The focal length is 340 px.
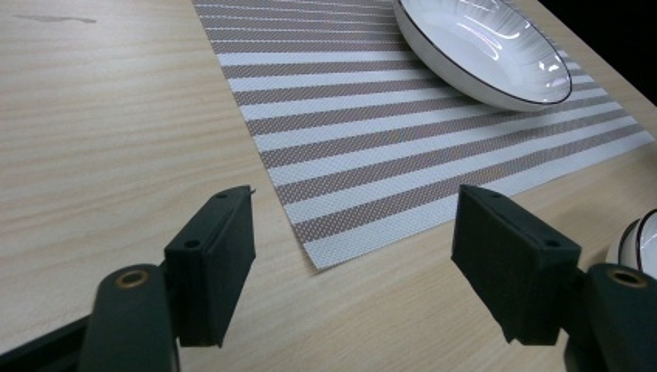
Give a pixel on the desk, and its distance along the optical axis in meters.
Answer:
(99, 123), 0.161 meters

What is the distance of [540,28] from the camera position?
17.87 inches

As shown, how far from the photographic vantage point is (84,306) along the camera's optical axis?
12.0cm

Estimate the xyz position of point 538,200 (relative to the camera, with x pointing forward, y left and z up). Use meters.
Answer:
(0.244, -0.153, -0.010)

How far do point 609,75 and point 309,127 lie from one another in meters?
0.47

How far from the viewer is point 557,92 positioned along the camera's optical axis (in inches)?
11.67

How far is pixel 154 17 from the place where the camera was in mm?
212

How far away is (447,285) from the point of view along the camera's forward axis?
6.98 inches

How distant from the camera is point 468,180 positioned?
0.23 meters

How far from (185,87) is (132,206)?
7.9 centimetres

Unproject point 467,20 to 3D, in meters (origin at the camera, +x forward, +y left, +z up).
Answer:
(0.354, -0.147, 0.176)

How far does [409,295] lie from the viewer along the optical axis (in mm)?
167

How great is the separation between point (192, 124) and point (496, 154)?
21.6cm

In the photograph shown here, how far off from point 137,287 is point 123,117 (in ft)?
0.44

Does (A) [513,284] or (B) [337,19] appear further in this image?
(B) [337,19]

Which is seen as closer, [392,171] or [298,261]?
[298,261]

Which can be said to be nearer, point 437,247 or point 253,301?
point 253,301

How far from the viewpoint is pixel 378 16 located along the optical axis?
1.028ft
